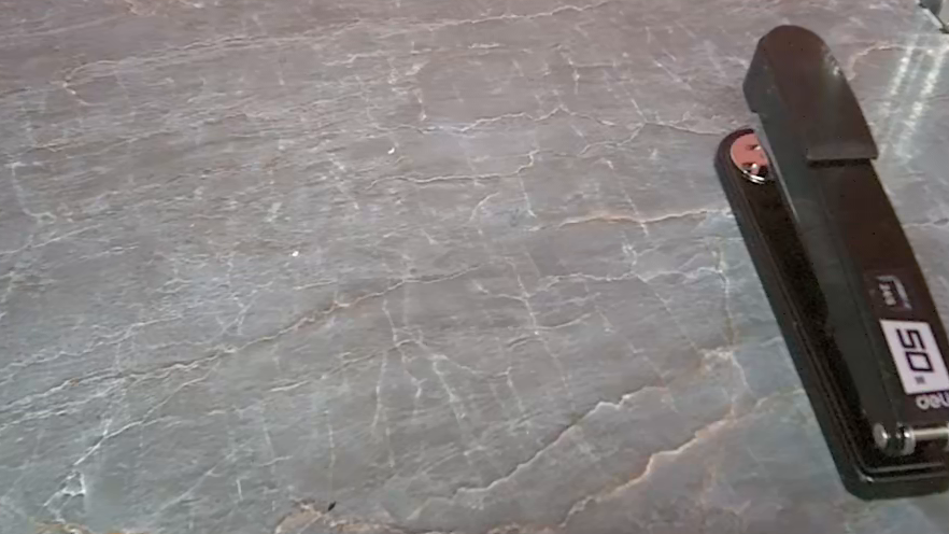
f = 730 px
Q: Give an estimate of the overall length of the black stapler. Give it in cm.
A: Somewhere around 14.5 cm.
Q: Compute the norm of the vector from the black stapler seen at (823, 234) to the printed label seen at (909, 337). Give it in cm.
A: Estimated: 3.8 cm.
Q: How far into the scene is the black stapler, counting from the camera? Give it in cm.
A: Maybe 22.4 cm.
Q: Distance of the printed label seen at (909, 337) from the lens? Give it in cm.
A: Roughly 20.1 cm.
